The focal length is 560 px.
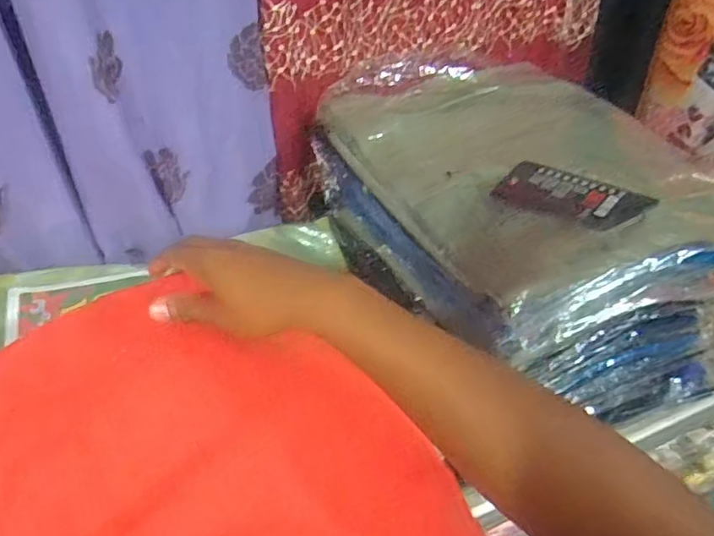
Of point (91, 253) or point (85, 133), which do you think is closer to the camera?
point (85, 133)

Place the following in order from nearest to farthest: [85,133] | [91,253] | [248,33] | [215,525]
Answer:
[215,525] → [85,133] → [248,33] → [91,253]

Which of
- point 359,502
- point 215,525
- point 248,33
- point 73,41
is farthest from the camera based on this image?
point 248,33

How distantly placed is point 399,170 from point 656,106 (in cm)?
45.2

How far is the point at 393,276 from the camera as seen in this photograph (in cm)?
59.7

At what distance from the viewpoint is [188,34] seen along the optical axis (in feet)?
1.659

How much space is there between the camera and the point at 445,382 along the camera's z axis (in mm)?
330

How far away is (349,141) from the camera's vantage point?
590mm

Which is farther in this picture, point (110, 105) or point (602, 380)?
point (602, 380)

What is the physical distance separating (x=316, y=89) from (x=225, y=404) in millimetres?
373

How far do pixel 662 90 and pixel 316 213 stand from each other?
495 mm

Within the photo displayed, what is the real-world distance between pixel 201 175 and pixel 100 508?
353 millimetres

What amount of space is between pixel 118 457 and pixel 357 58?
48.3 centimetres

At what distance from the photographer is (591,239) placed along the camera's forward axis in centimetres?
47.2

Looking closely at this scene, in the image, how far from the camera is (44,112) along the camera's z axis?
486 mm

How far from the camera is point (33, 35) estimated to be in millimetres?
428

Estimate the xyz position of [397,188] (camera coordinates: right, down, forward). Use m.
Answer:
(0.038, -0.077, 0.553)

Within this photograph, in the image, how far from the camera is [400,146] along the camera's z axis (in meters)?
0.577

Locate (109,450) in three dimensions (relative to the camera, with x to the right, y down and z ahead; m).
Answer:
(-0.170, 0.125, 0.371)

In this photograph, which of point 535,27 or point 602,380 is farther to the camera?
point 535,27

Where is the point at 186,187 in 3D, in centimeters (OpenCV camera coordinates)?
(-18.5, -8.7, 59.1)

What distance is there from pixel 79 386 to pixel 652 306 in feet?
1.672

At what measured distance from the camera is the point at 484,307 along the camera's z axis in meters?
0.471
